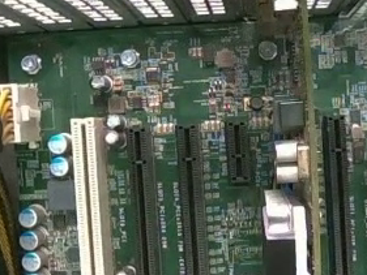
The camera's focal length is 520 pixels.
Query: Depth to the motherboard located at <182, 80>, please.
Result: Around 22.3 cm.
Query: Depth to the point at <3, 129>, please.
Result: Around 20.0 cm.
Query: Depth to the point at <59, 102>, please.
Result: Around 23.1 cm.
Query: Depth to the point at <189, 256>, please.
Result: Around 22.3 cm.
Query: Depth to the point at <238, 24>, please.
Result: Around 21.9 cm.
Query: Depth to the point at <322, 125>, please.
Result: Around 21.2 cm.
